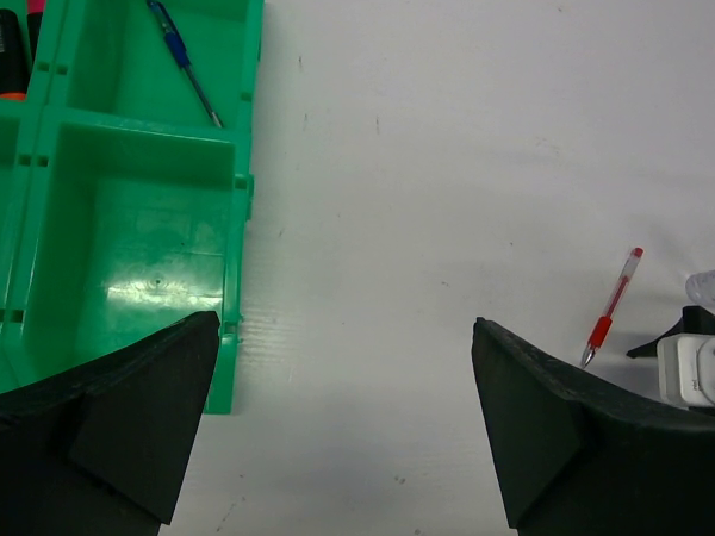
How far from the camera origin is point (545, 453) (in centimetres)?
8.9

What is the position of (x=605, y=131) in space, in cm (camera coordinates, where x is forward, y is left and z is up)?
(47.6, -25.5, 14.0)

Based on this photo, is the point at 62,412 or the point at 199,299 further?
the point at 199,299

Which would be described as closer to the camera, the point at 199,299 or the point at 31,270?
the point at 31,270

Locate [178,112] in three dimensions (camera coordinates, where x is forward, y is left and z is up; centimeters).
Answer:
(37.5, 14.3, 12.4)

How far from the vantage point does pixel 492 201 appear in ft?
1.400

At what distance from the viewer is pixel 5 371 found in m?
0.258

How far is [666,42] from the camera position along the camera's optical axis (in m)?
0.524

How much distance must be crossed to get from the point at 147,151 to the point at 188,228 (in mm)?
68

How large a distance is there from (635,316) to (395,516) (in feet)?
0.944

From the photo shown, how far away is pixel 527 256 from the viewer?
0.423 m

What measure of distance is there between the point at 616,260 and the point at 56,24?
0.484 m

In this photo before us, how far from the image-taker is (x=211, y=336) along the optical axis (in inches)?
5.76

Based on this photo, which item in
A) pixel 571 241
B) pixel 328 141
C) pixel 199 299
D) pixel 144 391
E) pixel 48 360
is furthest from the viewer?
pixel 571 241

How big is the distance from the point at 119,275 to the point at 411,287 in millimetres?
224

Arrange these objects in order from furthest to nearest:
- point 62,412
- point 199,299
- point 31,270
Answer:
point 199,299, point 31,270, point 62,412

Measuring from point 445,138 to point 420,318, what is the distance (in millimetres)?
169

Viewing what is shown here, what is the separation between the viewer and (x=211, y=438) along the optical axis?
1.092ft

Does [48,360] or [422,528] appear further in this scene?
[422,528]

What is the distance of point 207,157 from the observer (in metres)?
0.312

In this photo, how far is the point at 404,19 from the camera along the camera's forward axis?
0.448 metres

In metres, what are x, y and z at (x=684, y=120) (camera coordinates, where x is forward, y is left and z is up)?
(0.505, -0.358, 0.161)

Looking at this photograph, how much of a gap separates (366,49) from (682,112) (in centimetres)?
35.7
